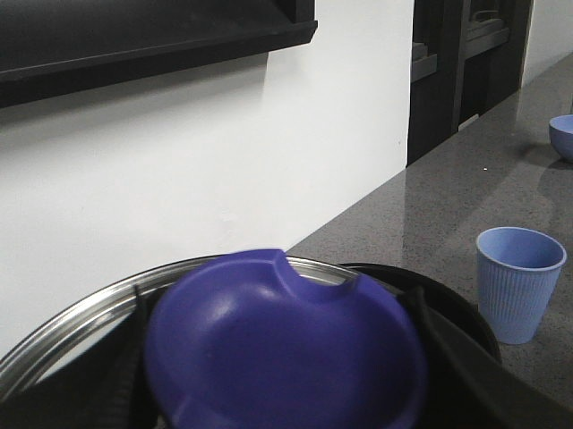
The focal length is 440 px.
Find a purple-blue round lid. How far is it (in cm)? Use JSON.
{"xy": [255, 346], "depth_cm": 9.0}
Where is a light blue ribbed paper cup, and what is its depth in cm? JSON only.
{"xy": [520, 259], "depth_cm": 48.4}
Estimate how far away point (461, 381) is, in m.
0.071
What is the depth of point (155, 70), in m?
0.359
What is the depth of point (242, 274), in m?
0.100
